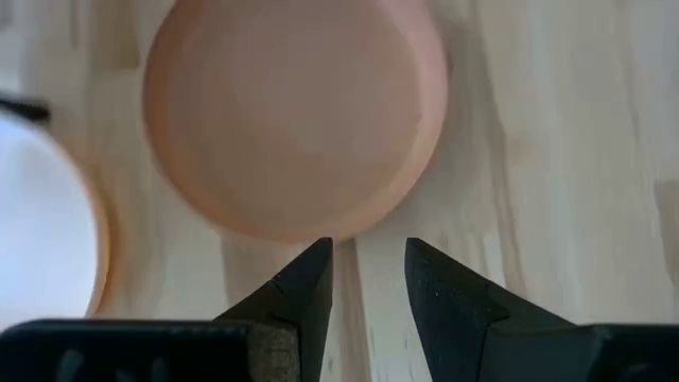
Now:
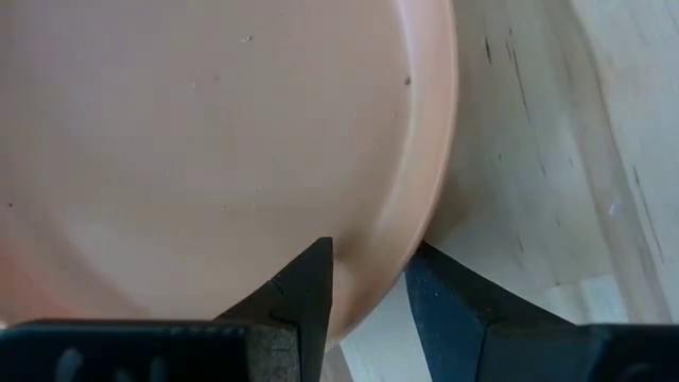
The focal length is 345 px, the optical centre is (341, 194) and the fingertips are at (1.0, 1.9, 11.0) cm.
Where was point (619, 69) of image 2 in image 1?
[515, 141]
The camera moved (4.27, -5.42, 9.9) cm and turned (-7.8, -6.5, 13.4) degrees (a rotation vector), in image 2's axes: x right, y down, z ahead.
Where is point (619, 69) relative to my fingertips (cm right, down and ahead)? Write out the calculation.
In image 1: (515, 141)
Lens distortion: small
Without the rotation = (515, 141) rotated by (7.8, 6.5, -13.4) degrees = (550, 38)
Shift in x = 550 - 619 = -69 px
Pixels from centre = 550 - 341 = 209 px
Depth = (focal length · move right - pixels from centre · move ahead) / shift = (345 · 4.27 - 209 · 9.9) / (-69) = (1473.15 - 2069.1) / (-69) = -595.95 / (-69) = 8.6 cm
Right of the camera = (x - centre x) · depth / focal length = (619 - 341) · 8.6 / 345 = 6.9 cm
Down from the camera = (y - centre y) · depth / focal length = (69 - 194) · 8.6 / 345 = -3.1 cm
Offset = (right, down, depth) - fingertips = (6.9, -3.1, 8.6) - (1.0, 1.9, 11.0) = (5.9, -5.0, -2.4) cm
If I closed now, would that point be between the fingertips? no
